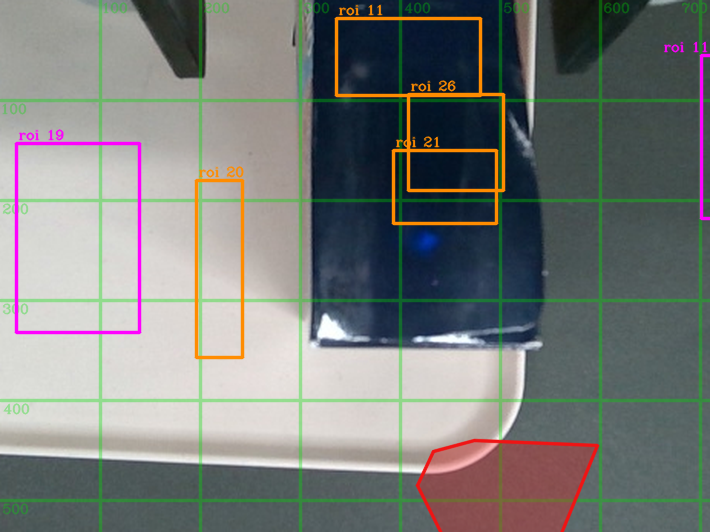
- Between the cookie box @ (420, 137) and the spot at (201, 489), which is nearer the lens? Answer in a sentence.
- The cookie box @ (420, 137) is the nearer one.
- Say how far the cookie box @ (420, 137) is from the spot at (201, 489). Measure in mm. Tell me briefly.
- About 157 mm.
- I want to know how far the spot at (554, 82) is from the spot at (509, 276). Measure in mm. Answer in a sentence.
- It comes to 131 mm.
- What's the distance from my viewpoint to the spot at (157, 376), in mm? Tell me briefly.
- Roughly 216 mm.
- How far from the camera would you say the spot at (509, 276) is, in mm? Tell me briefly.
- Maybe 133 mm.
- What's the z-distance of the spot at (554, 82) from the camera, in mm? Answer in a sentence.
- That's 232 mm.
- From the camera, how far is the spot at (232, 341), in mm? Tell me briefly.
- Somewhere near 218 mm.
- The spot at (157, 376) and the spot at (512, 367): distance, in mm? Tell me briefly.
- Somewhere around 131 mm.
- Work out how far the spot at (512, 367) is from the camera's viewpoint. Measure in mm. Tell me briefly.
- 221 mm.
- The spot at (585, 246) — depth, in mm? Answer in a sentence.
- I'd say 231 mm.
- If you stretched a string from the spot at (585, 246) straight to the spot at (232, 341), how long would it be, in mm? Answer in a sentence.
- They're about 139 mm apart.
